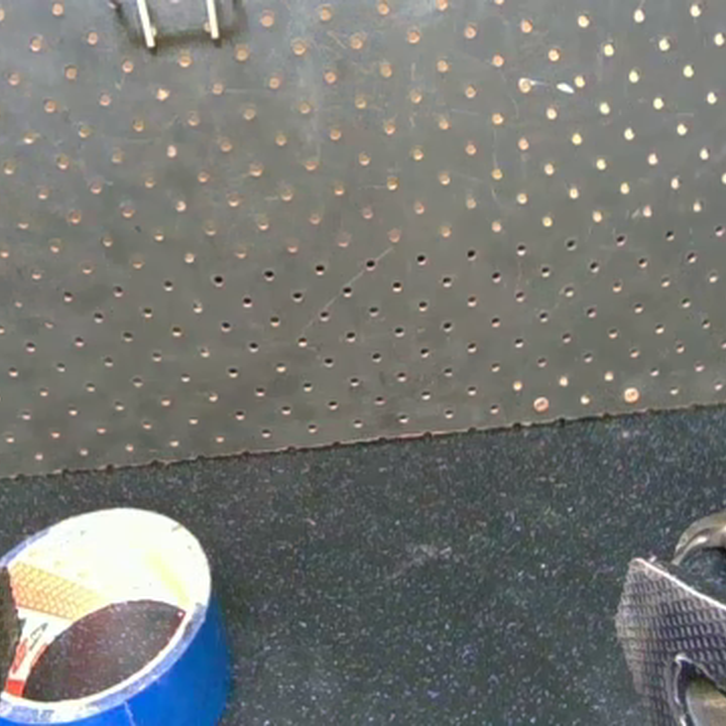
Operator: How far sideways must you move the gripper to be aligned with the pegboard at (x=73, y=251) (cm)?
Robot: left: 12.6 centimeters
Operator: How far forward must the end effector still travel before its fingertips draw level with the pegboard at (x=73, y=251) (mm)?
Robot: 238 millimeters
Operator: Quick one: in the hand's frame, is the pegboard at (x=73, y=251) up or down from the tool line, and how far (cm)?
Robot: down: 2.9 centimeters
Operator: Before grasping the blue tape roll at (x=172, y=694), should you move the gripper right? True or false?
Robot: false
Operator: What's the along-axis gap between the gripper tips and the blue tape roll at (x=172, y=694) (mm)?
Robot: 64 millimeters
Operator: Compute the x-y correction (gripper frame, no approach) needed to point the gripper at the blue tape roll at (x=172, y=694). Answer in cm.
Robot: left: 4.9 centimeters, down: 12.0 centimeters
